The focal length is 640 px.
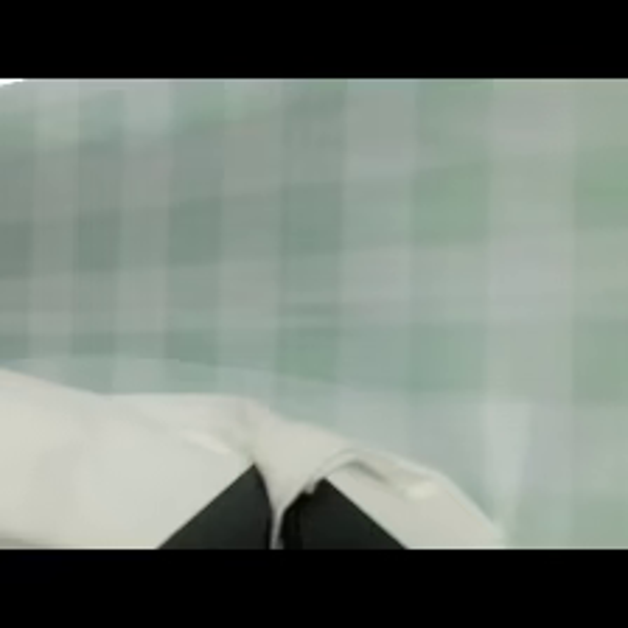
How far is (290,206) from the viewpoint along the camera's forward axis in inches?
14.96

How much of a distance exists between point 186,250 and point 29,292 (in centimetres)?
13.6

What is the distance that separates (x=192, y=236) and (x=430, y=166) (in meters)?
0.153

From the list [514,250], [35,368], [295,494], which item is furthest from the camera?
[35,368]

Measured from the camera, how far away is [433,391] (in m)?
0.341

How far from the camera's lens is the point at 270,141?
1.267 ft

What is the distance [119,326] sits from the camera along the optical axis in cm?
43.2

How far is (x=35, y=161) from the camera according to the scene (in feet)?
1.538

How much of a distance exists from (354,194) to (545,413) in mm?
155

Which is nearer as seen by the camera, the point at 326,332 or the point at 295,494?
the point at 295,494

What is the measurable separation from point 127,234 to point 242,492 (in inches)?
12.00

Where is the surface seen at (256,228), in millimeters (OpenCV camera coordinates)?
(-10, -73, 389)

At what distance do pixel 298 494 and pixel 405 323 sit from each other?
204mm

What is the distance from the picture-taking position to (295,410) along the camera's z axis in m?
0.375

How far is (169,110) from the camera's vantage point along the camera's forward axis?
1.375 ft

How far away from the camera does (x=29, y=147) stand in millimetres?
471

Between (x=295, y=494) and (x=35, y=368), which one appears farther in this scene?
(x=35, y=368)

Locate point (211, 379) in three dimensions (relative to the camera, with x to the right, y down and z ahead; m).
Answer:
(-0.038, 0.019, 0.400)

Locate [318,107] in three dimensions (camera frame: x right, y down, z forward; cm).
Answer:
(2.6, -14.0, 37.3)

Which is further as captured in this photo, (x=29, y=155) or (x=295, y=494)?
(x=29, y=155)

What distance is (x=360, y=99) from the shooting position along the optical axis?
362 mm

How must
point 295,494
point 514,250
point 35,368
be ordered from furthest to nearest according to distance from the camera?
point 35,368, point 514,250, point 295,494

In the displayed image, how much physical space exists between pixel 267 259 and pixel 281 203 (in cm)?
3.4
